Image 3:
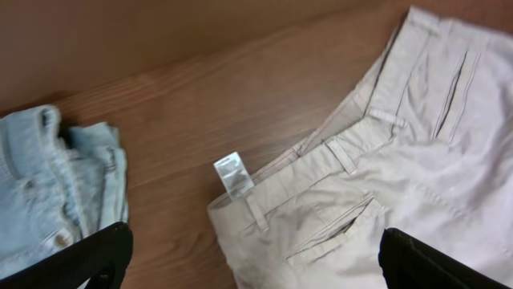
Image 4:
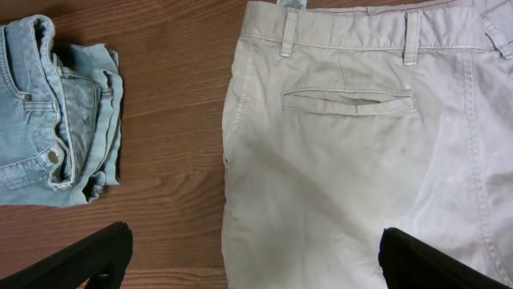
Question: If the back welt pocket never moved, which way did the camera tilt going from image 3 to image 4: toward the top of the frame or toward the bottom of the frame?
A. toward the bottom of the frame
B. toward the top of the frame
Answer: A. toward the bottom of the frame

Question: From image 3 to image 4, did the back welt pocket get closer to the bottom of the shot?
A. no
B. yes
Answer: A. no

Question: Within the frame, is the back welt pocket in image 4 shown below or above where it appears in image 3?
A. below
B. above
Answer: B. above

